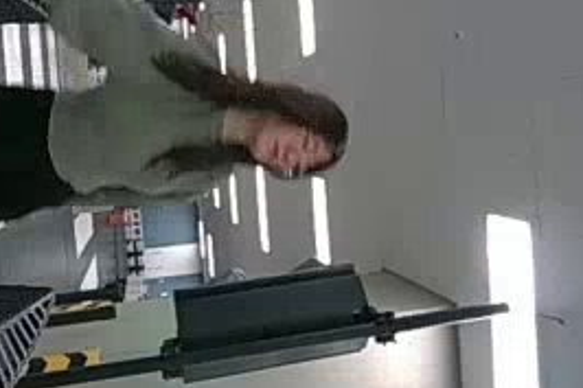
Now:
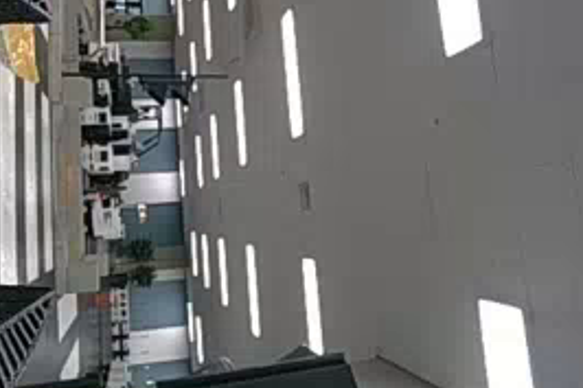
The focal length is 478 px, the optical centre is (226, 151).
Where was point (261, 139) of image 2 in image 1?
[271, 58]
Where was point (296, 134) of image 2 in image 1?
[308, 53]
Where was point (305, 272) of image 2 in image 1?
[314, 193]
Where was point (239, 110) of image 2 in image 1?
[249, 29]
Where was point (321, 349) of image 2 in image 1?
[329, 261]
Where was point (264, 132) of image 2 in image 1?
[274, 51]
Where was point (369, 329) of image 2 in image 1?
[376, 244]
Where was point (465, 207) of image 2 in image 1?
[480, 124]
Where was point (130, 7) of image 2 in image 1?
out of view
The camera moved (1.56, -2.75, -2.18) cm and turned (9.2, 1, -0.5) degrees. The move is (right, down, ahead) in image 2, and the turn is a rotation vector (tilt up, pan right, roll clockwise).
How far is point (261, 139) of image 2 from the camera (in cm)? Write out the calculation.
Match in image 1: (271, 58)
Lens distortion: small
Corrected for the turn = (271, 58) rotated by (-9.2, -1, 0.5) degrees = (262, 136)
Parallax in y = 136 - 139 = -3 px, too small to triangulate
Depth by eye: about 602.3 cm
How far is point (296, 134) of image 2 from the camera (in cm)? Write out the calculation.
Match in image 1: (308, 53)
Lens distortion: small
Corrected for the turn = (308, 53) rotated by (-9.2, -1, 0.5) degrees = (298, 132)
Parallax in x = 298 - 296 = 2 px, too small to triangulate
Depth by eye: about 467.5 cm
